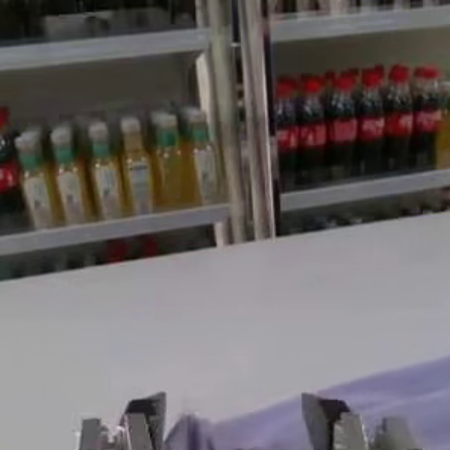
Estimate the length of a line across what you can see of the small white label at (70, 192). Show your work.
Real span ≈ 10.4 cm
Opposite edges: (67, 173), (76, 223)
Span in the image = √((76 - 67)² + (223 - 173)²) = 51 px
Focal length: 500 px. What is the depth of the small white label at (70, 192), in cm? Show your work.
Distance = focal length · real span / span in the image = 500 · 10.4 / 51 = 102.0 cm
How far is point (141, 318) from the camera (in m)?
0.434
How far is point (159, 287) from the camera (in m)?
0.496
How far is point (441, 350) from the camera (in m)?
0.339
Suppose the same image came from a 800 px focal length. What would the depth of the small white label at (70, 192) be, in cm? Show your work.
Distance = focal length · real span / span in the image = 800 · 10.4 / 51 = 163.1 cm
